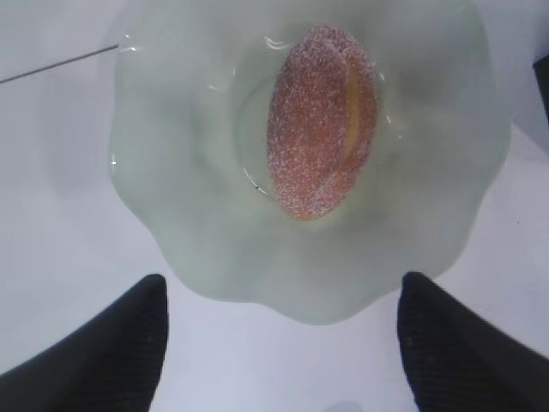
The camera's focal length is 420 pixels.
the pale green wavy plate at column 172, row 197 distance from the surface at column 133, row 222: 5.7 cm
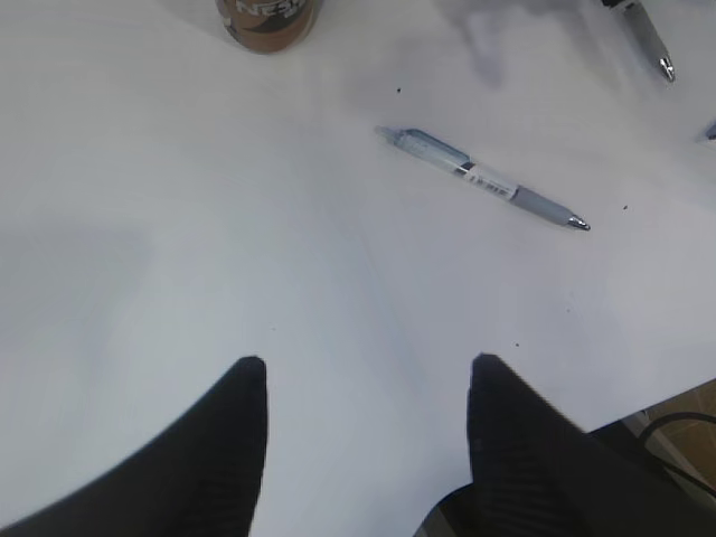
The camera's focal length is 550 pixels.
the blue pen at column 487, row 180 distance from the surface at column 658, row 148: 12.1 cm
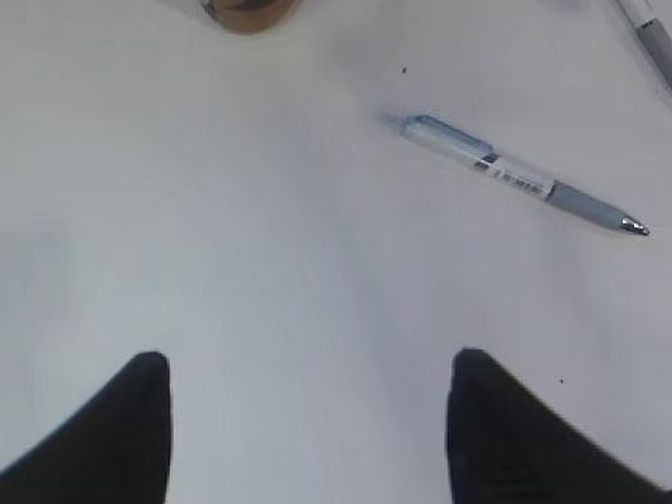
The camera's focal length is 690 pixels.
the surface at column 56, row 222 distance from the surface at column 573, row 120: 28.0 cm
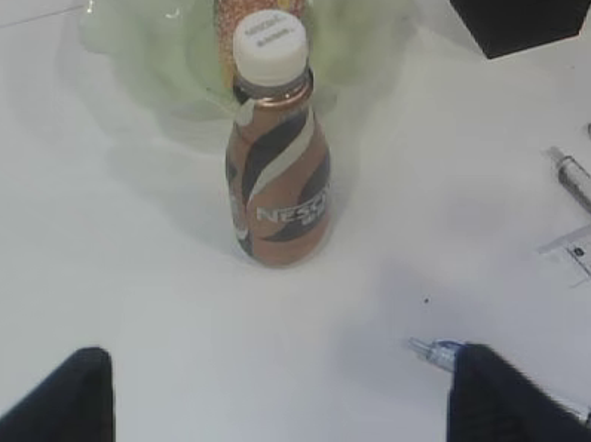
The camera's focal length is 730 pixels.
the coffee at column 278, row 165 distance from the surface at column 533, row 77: 24.6 cm
